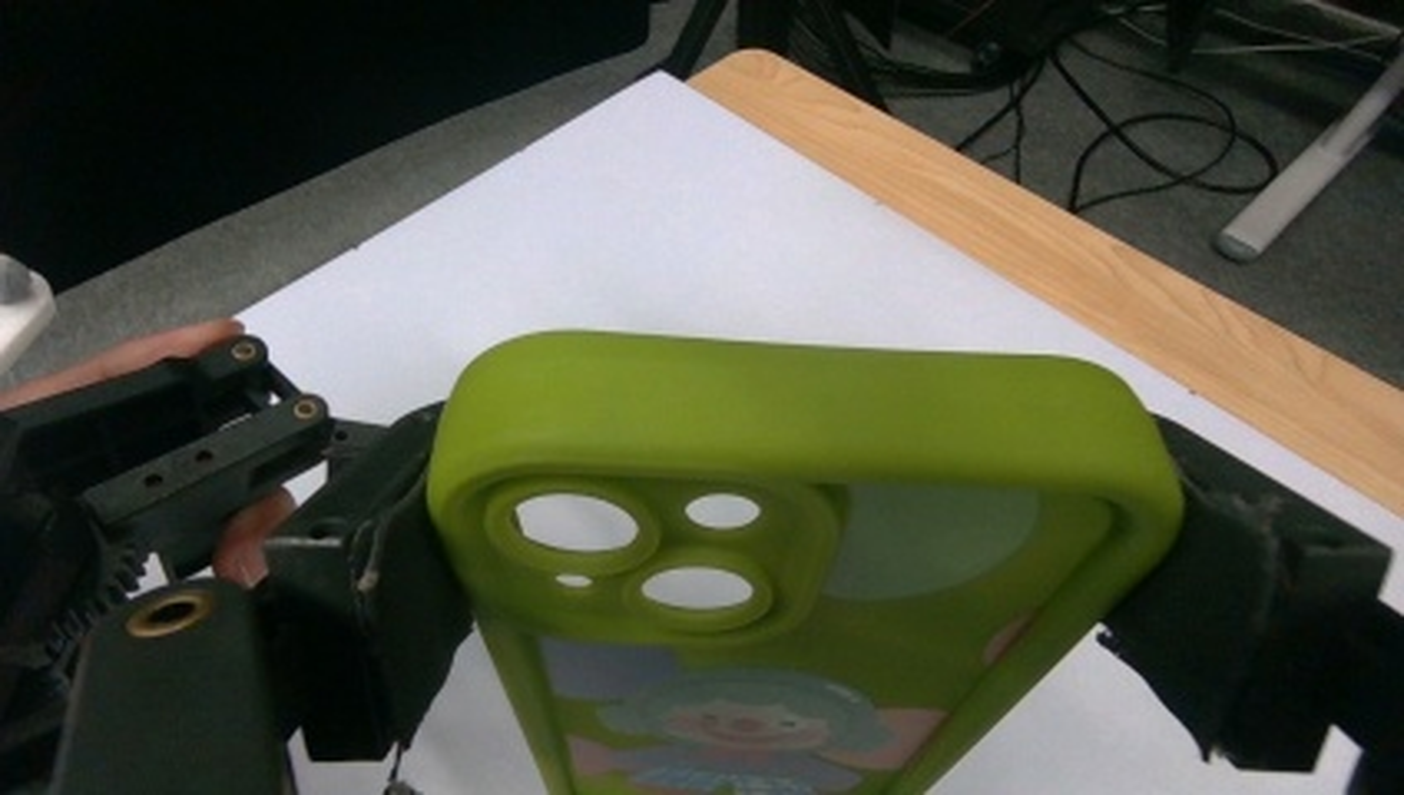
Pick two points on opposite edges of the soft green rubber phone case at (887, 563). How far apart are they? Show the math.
Actual size ~ 7.3 cm
Edges: (455, 563), (1150, 563)
Apparent size = 1150 - 455 = 695 px
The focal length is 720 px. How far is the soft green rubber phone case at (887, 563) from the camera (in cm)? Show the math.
Distance from the camera = focal length * actual size / apparent size = 720 * 7.3 / 695 = 7.6 cm
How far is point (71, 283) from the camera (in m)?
1.039
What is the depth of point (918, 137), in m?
0.504
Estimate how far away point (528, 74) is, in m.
1.317
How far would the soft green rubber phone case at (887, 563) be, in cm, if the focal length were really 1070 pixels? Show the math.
Distance from the camera = focal length * actual size / apparent size = 1070 * 7.3 / 695 = 11.2 cm
